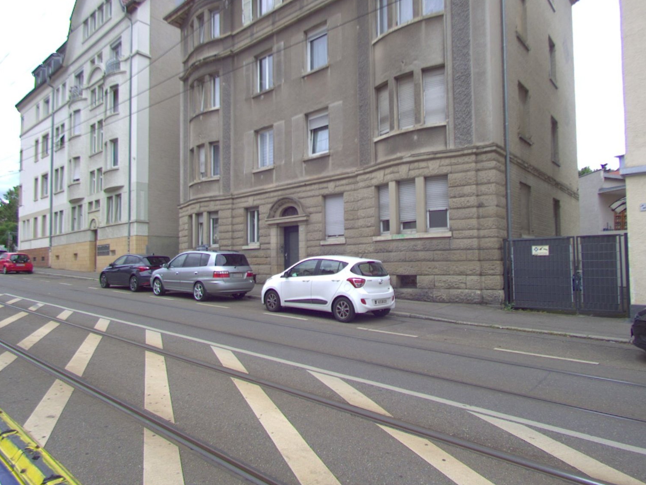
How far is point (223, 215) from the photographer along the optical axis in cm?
1933

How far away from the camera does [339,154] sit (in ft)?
50.2

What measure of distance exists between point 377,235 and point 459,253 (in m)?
2.85

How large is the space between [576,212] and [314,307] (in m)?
15.7

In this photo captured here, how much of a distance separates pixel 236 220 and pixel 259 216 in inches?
41.0

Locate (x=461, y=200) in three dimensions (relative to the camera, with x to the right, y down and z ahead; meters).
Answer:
(3.93, -1.16, 12.09)

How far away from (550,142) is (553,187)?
5.64 ft

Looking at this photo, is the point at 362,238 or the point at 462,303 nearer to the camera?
the point at 462,303

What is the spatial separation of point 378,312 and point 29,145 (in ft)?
133

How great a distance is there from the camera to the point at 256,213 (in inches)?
731

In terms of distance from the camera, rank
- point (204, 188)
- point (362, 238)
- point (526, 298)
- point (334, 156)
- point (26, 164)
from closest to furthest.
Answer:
point (526, 298) < point (362, 238) < point (334, 156) < point (204, 188) < point (26, 164)

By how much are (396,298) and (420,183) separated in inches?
155

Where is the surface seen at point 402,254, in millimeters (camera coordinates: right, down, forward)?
(2411, 359, 12941)

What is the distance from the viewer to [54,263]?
32.9 m

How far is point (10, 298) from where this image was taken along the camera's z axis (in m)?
13.8

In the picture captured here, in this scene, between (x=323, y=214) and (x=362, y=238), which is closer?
(x=362, y=238)

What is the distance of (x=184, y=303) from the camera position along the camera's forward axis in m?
13.0

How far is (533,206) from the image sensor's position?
1446 cm

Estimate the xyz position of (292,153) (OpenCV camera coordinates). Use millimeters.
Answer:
(-1193, -3423, 16901)

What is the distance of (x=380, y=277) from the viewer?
9822 mm

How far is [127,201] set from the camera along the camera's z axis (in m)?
25.2

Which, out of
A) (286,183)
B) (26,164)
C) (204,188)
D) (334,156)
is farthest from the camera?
(26,164)

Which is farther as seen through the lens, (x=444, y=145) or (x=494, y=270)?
(x=444, y=145)
